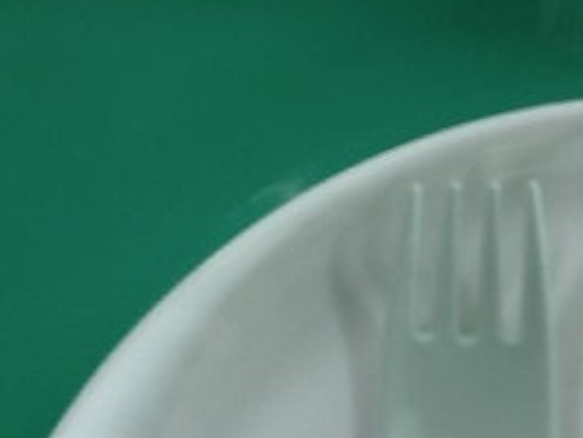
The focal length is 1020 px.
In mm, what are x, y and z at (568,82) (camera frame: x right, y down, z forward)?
(40, -20, 145)

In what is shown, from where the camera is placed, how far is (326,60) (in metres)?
0.146

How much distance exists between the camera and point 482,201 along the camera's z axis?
14.1 cm

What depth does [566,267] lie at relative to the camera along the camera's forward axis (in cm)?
14.3

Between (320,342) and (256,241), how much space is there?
17 mm

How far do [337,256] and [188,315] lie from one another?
22 mm

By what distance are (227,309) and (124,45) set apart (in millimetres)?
40

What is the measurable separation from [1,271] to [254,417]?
0.042 m

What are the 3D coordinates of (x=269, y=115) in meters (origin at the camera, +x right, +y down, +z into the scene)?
(-0.003, -0.015, 0.148)

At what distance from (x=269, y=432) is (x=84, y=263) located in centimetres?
3.6

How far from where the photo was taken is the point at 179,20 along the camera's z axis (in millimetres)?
146

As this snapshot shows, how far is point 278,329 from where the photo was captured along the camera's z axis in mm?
146

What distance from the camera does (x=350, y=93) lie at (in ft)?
0.481

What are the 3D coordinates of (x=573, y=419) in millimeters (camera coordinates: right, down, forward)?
(40, 29, 146)

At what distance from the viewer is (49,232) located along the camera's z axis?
152 mm

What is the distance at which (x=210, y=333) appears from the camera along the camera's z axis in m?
0.145

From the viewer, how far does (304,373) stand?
5.79 inches

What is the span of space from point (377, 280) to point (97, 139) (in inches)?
1.76
